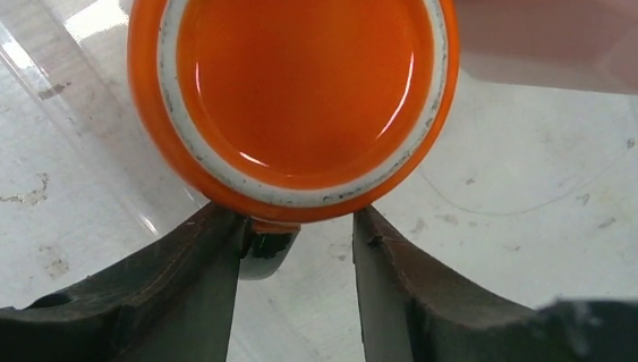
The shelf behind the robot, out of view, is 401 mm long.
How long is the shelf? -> The shelf is 401 mm long.
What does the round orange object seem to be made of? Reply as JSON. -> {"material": "glazed ceramic"}
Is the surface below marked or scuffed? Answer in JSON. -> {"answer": "yes"}
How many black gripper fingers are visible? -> Two fingers
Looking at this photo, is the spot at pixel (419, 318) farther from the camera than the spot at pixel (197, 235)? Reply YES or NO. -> NO
